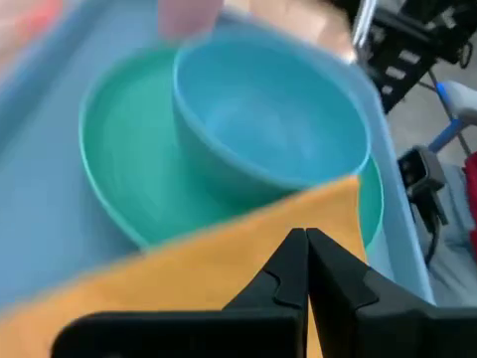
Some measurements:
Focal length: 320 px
Input: Should the TCP slide left or right to align with the pink cup?
Output: Left.
Input: Estimate how much forward motion is left before the fingertips draw even with the pink cup.
Output: Approx. 27.5 centimetres.
Input: how much up/down does the arm need to go, in the tool frame, to face the pink cup straight on
Output: 10.2 centimetres up.
